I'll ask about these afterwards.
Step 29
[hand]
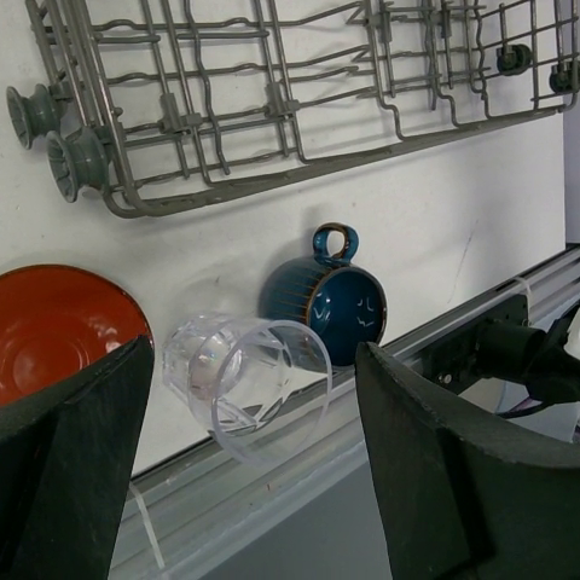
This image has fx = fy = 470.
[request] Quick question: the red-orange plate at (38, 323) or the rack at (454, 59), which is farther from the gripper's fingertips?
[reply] the rack
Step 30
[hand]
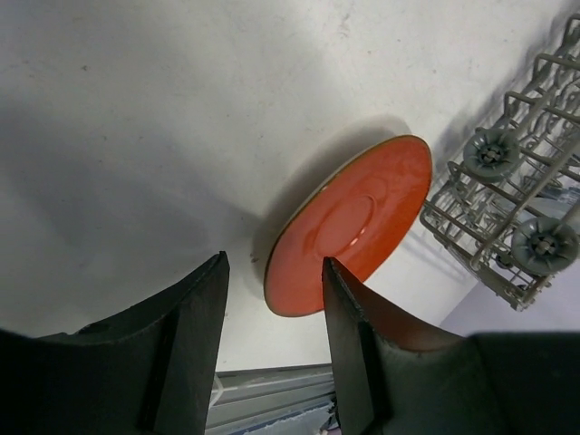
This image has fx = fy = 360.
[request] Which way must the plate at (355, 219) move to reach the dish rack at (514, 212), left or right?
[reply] right
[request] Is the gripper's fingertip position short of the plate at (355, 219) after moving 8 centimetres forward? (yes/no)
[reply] no
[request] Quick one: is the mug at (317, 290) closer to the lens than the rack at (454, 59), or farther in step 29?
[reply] closer
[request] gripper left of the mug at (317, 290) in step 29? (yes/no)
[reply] yes
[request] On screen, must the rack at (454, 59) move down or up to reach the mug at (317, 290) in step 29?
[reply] down
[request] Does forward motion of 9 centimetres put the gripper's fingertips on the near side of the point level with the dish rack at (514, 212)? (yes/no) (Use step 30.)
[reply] no
